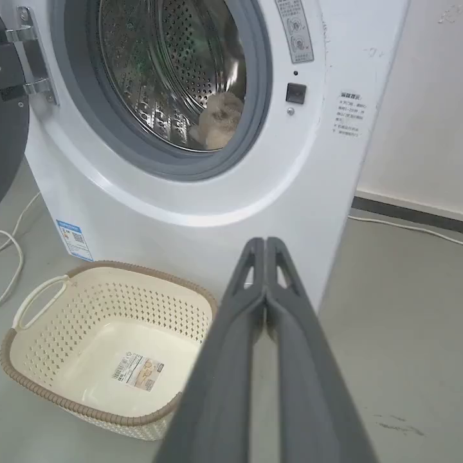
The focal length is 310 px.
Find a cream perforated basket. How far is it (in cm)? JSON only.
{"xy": [100, 354], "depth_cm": 59.7}
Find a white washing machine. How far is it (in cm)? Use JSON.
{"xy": [177, 175], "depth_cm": 51.1}
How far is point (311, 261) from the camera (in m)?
0.495
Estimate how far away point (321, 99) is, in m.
0.361
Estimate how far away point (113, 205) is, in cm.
58.3
